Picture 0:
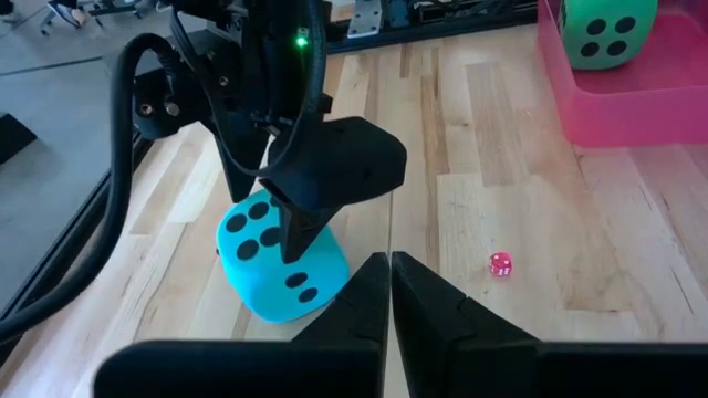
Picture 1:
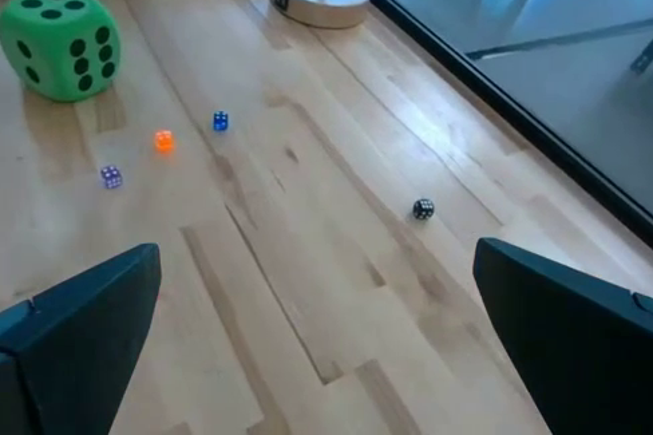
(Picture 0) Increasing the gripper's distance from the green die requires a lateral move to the left.
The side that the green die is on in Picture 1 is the left.
